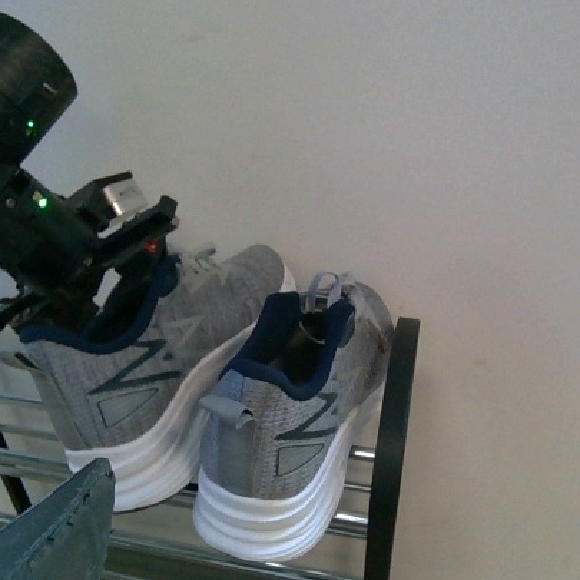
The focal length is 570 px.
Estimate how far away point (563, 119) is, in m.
0.43
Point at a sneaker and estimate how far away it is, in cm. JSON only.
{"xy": [292, 394], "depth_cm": 29.5}
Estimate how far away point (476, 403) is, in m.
0.57
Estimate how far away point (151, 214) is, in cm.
34.6
